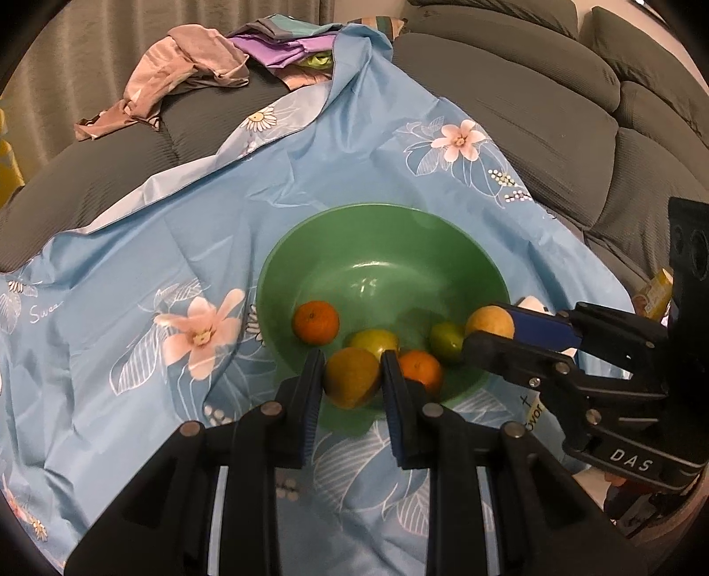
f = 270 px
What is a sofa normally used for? Sitting on
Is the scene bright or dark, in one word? Bright
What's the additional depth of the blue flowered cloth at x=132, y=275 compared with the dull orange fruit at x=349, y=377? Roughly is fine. 190 mm
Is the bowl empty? No, it holds fruit
